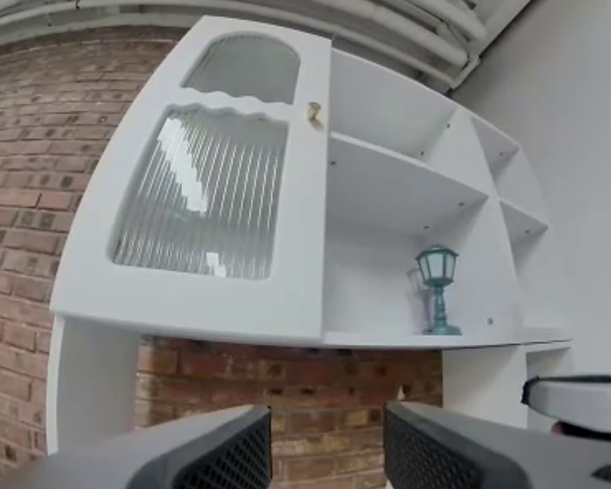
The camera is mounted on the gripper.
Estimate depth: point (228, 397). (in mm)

about 471 millimeters

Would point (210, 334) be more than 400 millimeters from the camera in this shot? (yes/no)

no

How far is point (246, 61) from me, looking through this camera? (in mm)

about 423 millimeters

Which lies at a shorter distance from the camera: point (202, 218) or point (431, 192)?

point (202, 218)

